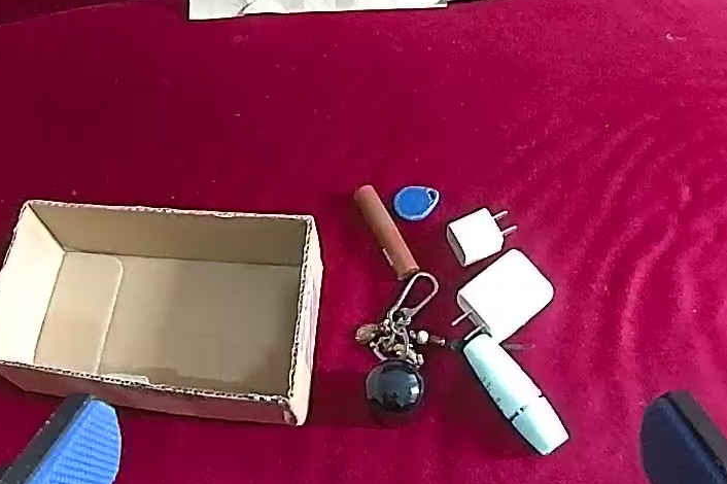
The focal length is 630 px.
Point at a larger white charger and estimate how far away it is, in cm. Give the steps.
Position in the image: (505, 298)
Edge pixels: (475, 322), (537, 268)
Apparent span = sqrt((537 - 475)^2 + (322 - 268)^2) = 82 px
Physical span: about 5.6 cm
Depth = focal length * physical span / apparent span = 630 * 5.6 / 82 = 43.0 cm
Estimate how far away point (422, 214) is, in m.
0.46
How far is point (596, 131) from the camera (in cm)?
49.5
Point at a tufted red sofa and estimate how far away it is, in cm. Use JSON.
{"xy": [601, 117], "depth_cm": 50.1}
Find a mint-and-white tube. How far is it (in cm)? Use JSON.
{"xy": [514, 394], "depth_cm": 37.4}
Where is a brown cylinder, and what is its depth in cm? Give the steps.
Position in the image: (386, 230)
Edge pixels: (361, 186), (408, 274)
Apparent span = sqrt((408 - 361)^2 + (274 - 186)^2) = 100 px
Physical span: about 7.4 cm
Depth = focal length * physical span / apparent span = 630 * 7.4 / 100 = 46.6 cm
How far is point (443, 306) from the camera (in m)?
0.43
